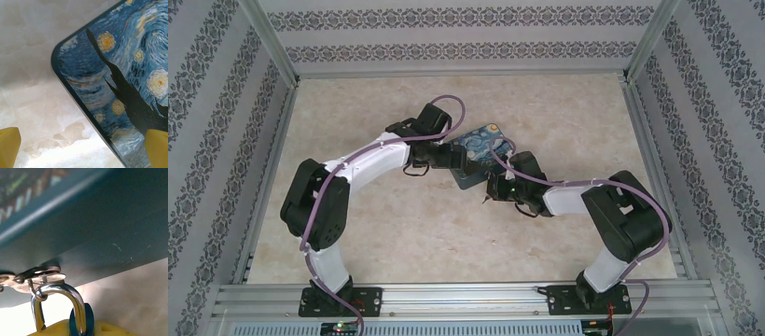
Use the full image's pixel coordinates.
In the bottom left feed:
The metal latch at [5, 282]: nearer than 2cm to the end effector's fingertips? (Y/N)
N.
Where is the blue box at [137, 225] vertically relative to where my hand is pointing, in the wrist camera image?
Up 6.1cm.
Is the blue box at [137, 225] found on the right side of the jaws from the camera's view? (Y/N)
Y.
